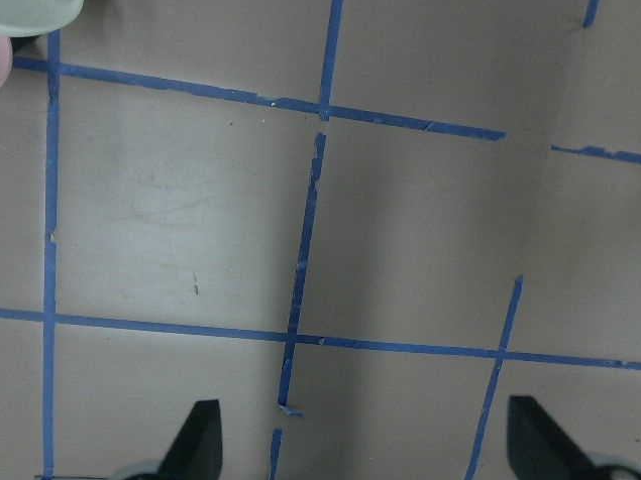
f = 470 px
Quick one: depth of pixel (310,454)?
Its depth is about 54.1 centimeters.

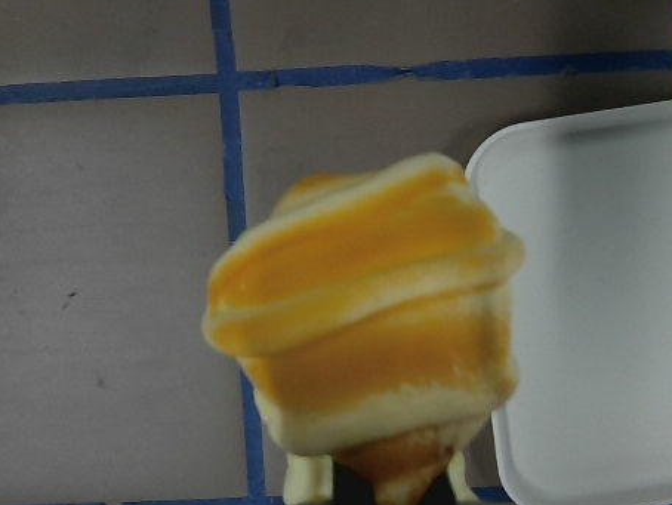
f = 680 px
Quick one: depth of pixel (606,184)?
Its depth is about 36.0 centimeters.

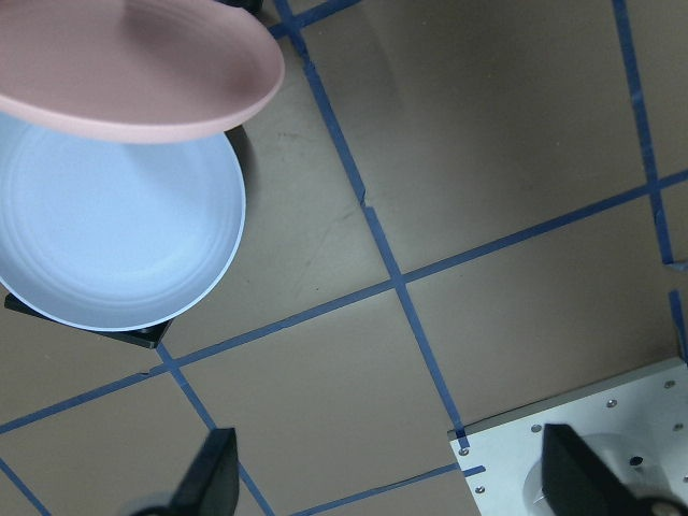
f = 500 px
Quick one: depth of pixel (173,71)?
Its depth is about 28.5 centimeters.

